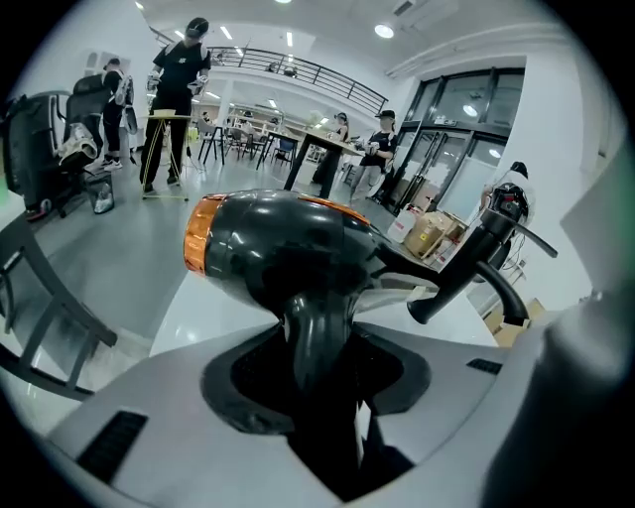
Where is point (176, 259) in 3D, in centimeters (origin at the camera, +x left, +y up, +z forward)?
(73.1, -5.6, 61.7)

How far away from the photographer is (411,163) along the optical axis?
128.08 inches

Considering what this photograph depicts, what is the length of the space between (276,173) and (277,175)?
0.545 ft

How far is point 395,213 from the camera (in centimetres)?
361.1

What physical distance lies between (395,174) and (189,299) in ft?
16.074

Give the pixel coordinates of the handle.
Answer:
(316, 337)

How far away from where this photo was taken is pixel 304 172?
270.8 cm

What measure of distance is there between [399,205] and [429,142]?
1.858 meters

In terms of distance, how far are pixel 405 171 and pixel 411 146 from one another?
73.2 cm

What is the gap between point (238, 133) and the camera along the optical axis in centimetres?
270.6

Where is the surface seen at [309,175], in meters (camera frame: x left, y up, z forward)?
(0.113, 1.447, 2.741)

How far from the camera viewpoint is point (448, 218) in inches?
67.31

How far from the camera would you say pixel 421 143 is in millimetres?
2933

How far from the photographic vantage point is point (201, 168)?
174.8cm

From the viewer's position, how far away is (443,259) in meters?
1.561

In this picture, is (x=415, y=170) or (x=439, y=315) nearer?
(x=439, y=315)
